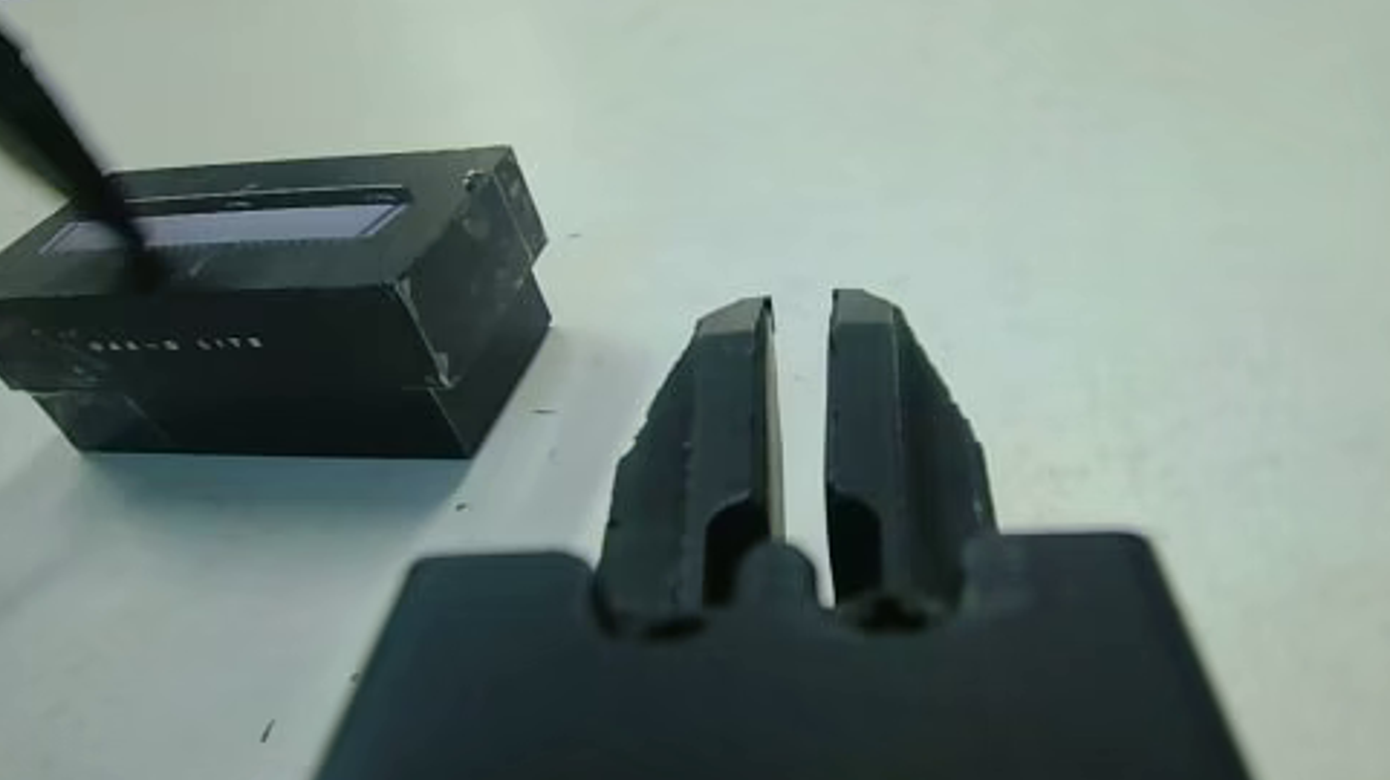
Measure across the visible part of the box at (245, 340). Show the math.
Real size ≈ 6.7 cm
Edges: (234, 163), (253, 454)
Apparent size = √((253 − 234)² + (454 − 163)²) = 292 px
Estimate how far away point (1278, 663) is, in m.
0.122
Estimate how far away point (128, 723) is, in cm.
13.9
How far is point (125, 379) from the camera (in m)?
0.178
